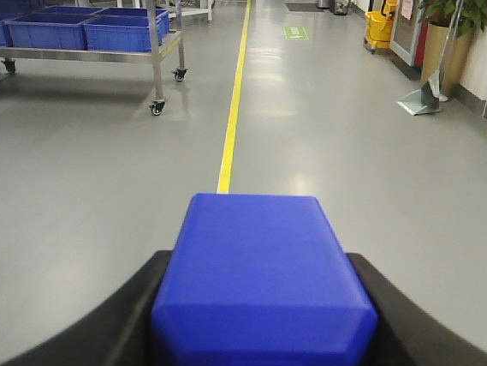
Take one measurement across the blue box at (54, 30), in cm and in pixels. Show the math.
Real size ≈ 45.7 cm
Edges: (9, 29), (83, 32)
Apparent size = √((83 − 9)² + (32 − 29)²) = 74 px
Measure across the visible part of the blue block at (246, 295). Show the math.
Real size ≈ 4.5 cm
Edges: (157, 295), (366, 295)
Apparent size = 366 − 157 = 209 px
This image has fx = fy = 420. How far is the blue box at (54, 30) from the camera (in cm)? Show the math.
Distance = focal length × real size / apparent size = 420 × 45.7 / 74 = 259.4 cm
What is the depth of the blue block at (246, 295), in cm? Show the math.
Distance = focal length × real size / apparent size = 420 × 4.5 / 209 = 9.0 cm
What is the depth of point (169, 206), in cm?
187.5
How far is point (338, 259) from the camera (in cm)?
10.5
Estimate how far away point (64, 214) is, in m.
1.794
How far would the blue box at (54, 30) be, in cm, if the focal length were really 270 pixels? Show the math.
Distance = focal length × real size / apparent size = 270 × 45.7 / 74 = 166.7 cm
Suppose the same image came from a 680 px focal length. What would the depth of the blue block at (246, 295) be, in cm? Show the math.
Distance = focal length × real size / apparent size = 680 × 4.5 / 209 = 14.6 cm
